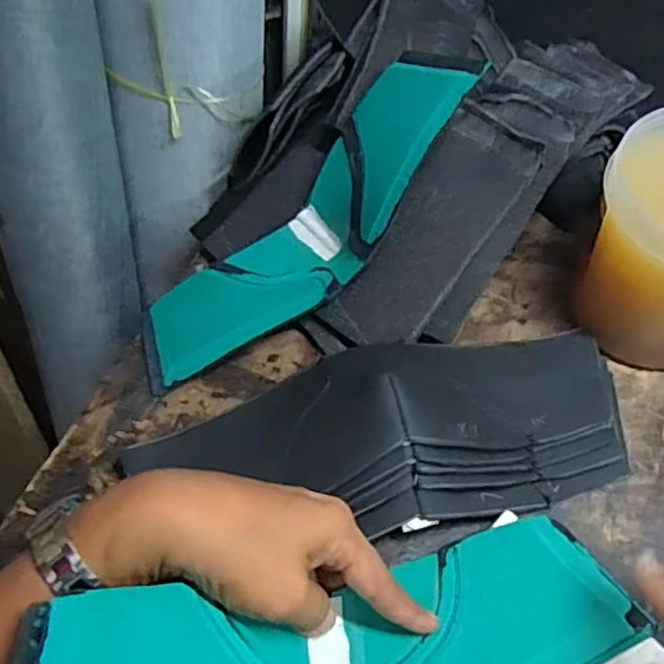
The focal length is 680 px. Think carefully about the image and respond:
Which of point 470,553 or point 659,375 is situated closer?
point 470,553

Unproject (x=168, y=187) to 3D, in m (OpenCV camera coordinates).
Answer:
(-0.131, -0.116, 0.548)

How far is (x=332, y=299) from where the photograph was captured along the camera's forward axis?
464 mm

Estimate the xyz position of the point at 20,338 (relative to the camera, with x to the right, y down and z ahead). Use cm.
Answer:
(-29.7, 0.6, 65.2)

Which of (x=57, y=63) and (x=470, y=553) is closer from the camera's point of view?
(x=470, y=553)

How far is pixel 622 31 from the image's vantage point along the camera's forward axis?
0.584 m

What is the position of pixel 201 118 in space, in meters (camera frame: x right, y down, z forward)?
(-0.097, -0.158, 0.507)

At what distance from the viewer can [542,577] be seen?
1.171ft

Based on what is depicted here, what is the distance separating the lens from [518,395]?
1.407ft

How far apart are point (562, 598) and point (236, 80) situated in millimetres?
405

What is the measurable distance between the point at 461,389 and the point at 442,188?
14.2 cm

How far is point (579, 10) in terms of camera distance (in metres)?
0.584

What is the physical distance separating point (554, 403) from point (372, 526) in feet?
0.470

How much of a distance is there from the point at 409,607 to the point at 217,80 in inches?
14.76

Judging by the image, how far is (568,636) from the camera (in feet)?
1.115

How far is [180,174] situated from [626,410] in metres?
0.373

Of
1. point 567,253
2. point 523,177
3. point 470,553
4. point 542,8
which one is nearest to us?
point 470,553

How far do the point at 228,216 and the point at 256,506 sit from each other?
292 millimetres

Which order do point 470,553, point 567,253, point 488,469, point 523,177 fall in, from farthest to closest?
1. point 567,253
2. point 523,177
3. point 488,469
4. point 470,553

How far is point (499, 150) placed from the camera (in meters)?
0.466

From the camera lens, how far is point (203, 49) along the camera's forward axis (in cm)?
47.4

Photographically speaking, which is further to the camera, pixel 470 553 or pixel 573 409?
pixel 573 409

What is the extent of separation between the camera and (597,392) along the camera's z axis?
1.419 feet
